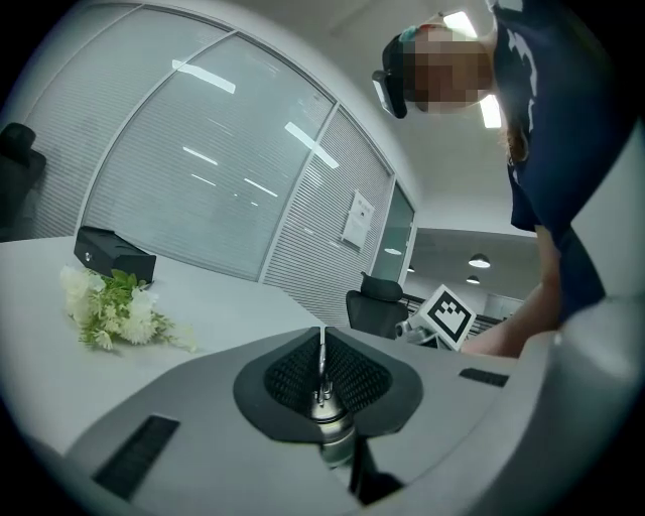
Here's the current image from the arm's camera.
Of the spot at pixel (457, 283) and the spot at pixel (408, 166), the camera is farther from the spot at pixel (457, 283).
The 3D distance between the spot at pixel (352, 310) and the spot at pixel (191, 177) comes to 1.09 meters.
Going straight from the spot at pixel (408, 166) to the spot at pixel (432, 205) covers 0.78 meters.
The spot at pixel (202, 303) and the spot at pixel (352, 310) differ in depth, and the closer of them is the spot at pixel (202, 303).
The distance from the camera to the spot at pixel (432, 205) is 2.14 meters.
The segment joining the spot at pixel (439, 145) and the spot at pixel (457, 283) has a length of 2.84 meters.
